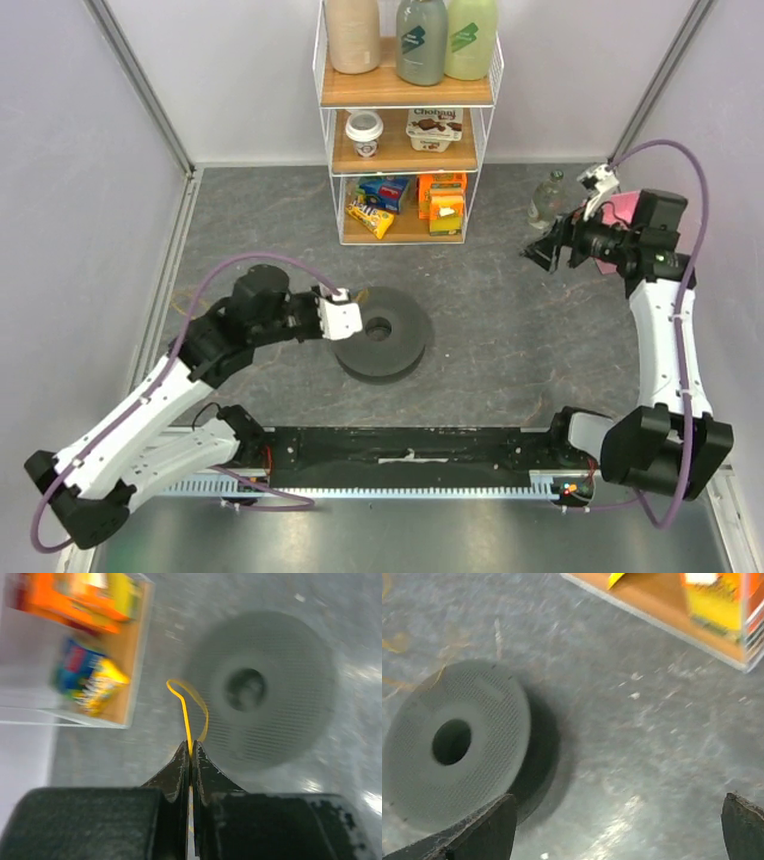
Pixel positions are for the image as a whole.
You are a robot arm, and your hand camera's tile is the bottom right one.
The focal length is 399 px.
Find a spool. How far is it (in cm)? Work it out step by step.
Pixel: (455, 756)
Endpoints: (383, 755), (557, 733)
Span in the image = sqrt((557 - 383)^2 + (755 - 733)^2) = 175 px
Actual span: about 20.4 cm
Distance = focal length * actual span / span in the image = 399 * 20.4 / 175 = 46.5 cm
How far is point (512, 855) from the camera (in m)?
0.44
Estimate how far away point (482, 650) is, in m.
0.55
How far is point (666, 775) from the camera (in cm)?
41.3
